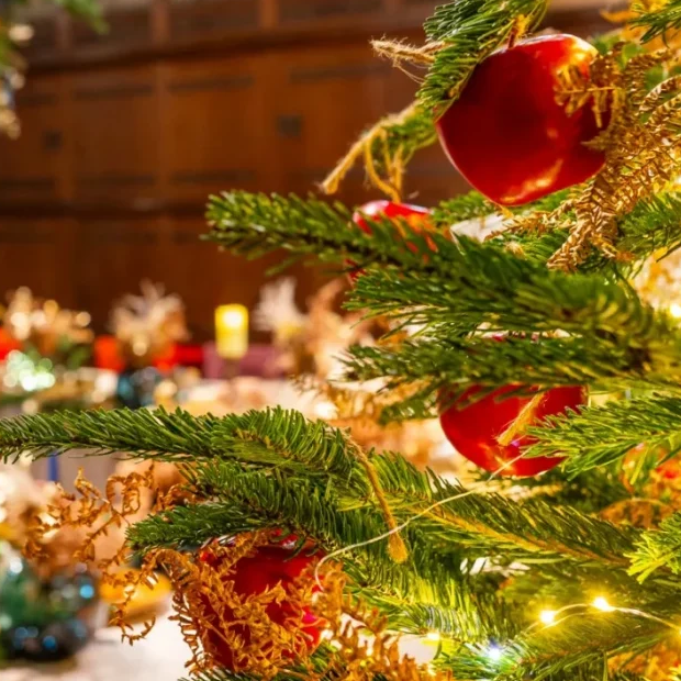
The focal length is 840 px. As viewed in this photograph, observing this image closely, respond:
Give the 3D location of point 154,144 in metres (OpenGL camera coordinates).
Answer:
(-1.25, 1.31, -5.61)

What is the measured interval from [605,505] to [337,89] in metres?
4.81

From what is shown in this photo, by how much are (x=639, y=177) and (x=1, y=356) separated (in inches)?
126

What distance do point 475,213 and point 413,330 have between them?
135 millimetres

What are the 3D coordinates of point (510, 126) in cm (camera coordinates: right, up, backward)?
(7, 9, -34)

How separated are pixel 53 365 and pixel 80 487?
254cm

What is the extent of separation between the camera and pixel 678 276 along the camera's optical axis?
678mm

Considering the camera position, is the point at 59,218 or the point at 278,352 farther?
the point at 59,218

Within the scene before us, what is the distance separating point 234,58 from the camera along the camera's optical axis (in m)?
5.31

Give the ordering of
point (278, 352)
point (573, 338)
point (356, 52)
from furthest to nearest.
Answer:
point (356, 52) > point (278, 352) > point (573, 338)

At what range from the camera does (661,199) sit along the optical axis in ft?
1.28

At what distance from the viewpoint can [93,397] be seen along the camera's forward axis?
2.67 meters

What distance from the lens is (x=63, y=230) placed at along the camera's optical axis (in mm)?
5909

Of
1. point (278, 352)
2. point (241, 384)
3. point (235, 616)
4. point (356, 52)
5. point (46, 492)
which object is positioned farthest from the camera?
point (356, 52)

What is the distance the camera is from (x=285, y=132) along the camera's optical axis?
17.2 ft

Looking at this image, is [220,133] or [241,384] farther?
[220,133]

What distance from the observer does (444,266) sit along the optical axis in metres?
0.26

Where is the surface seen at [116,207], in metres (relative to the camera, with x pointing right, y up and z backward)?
(-1.53, 0.91, -5.72)

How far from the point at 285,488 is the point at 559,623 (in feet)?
0.49

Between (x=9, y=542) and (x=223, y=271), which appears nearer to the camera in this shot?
(x=9, y=542)

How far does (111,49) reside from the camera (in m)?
5.57

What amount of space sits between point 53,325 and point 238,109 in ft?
9.51

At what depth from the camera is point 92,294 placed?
232 inches
